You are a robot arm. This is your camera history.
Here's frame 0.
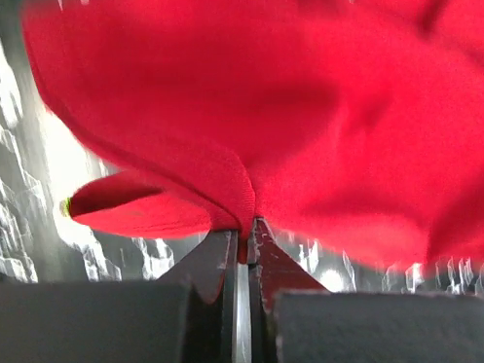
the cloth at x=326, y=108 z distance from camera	28.6 cm.
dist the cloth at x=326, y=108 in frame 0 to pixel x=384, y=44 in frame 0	7.1 cm.
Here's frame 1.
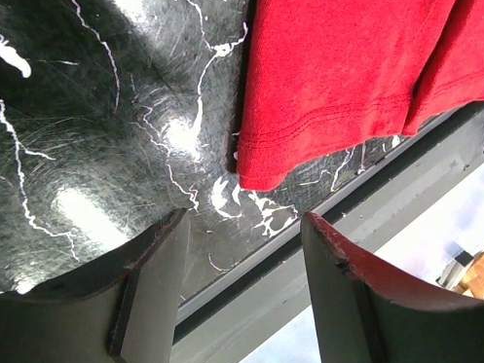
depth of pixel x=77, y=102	12.3 cm.
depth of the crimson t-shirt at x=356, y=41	17.3 cm.
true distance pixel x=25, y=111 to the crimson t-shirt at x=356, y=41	13.9 cm.
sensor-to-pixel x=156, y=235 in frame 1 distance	11.1 cm.
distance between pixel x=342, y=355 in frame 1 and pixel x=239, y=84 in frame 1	11.0 cm.
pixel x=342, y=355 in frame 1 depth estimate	8.6 cm.
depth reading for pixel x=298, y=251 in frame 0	37.6 cm.
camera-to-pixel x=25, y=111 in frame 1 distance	11.6 cm.
